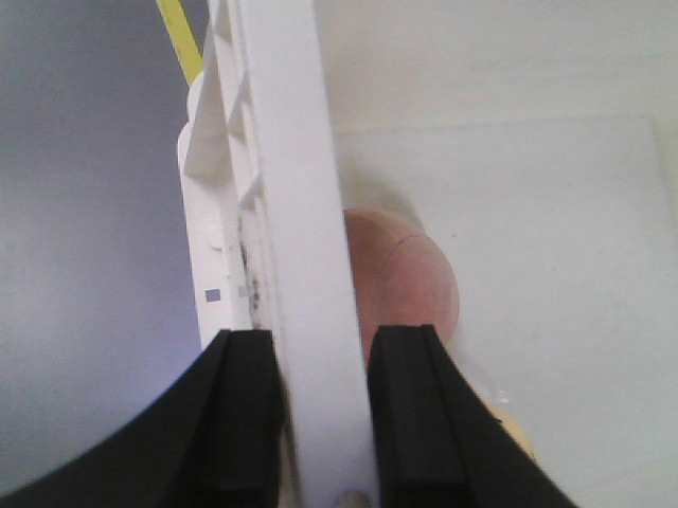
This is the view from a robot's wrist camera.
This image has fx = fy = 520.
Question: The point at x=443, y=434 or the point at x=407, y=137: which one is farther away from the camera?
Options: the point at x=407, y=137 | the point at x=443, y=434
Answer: the point at x=407, y=137

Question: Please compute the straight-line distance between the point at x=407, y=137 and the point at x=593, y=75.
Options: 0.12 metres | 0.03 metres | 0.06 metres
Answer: 0.12 metres

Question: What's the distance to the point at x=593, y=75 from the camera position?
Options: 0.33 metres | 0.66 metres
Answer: 0.33 metres

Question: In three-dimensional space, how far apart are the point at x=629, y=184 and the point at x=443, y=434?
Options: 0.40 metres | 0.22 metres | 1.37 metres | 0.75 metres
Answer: 0.40 metres

